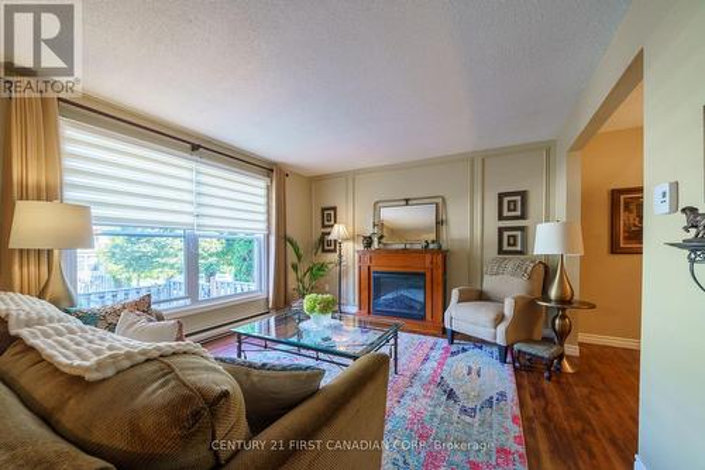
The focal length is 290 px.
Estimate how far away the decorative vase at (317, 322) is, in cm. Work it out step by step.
Opposite edges: (303, 324), (332, 324)
Actual size ~ 24.2 cm
Size in the image = 332 - 303 = 29 px
Depth = focal length * actual size / size in the image = 290 * 24.2 / 29 = 242.0 cm
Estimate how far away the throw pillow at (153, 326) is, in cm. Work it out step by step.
Opposite edges: (116, 323), (184, 337)
Actual size ~ 34.3 cm
Size in the image = sqrt((184 - 116)**2 + (337 - 323)**2) = 69 px
Depth = focal length * actual size / size in the image = 290 * 34.3 / 69 = 144.2 cm
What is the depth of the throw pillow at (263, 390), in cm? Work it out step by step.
Opposite edges: (226, 371), (324, 371)
Actual size ~ 27.4 cm
Size in the image = 324 - 226 = 98 px
Depth = focal length * actual size / size in the image = 290 * 27.4 / 98 = 81.1 cm
